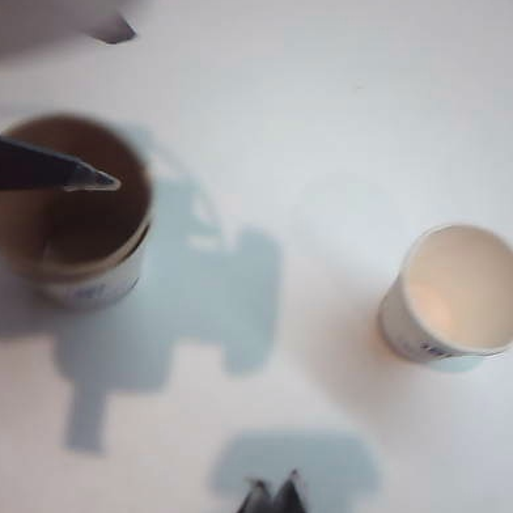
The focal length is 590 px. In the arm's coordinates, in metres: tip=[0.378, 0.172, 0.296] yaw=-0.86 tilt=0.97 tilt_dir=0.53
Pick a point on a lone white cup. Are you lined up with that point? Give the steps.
Lone white cup: at (457, 297)
Going straight down, the gripper lands at: (201, 498)
Error right in the picture ≈ 0.147 m
Error up in the picture ≈ 0.123 m
Picture right, in the arm's axes = (cos(yaw), sin(yaw)) = (cos(-0.86), sin(-0.86)) = (0.652, -0.758)
Picture up, in the arm's axes = (-sin(yaw), cos(yaw)) = (0.758, 0.652)
Move = error right · picture right + error up · picture up = 0.147 · (0.652, -0.758) + 0.123 · (0.758, 0.652) = (0.189, -0.031) m
Goal = tip + move = (0.378, 0.172) + (0.189, -0.031) = (0.567, 0.141) m
Distance to move = √(0.189² + (-0.031)²) = 0.192 m
Lined up (within 0.02 m)? 0.192 ≥ 0.02, so no
